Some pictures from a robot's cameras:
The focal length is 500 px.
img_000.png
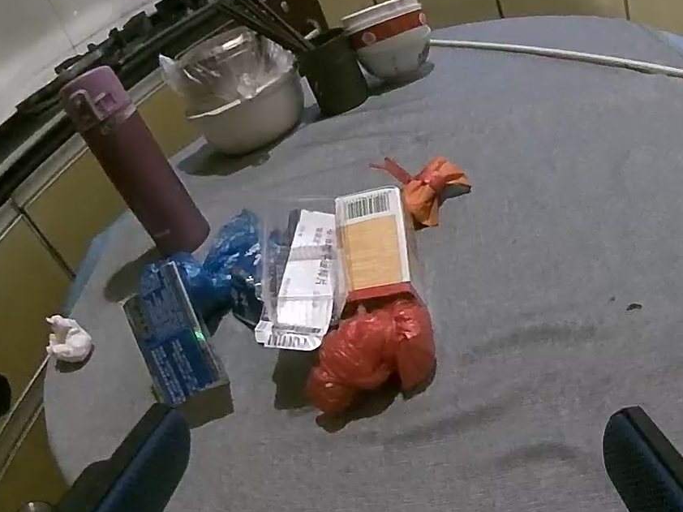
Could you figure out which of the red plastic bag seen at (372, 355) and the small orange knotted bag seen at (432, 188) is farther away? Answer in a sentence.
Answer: It would be the small orange knotted bag.
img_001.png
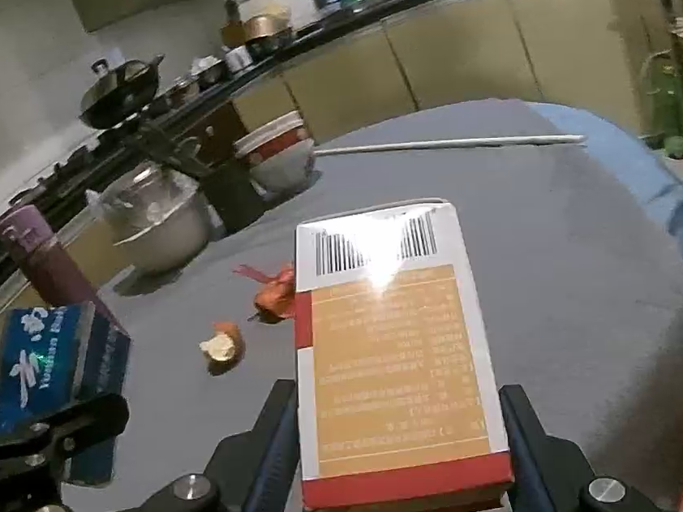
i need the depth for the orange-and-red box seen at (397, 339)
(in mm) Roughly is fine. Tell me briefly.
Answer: Close to 111 mm.
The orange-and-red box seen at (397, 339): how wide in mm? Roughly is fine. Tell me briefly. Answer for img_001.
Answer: 43 mm
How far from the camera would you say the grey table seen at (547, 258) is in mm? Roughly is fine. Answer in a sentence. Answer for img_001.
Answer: I'd estimate 384 mm.
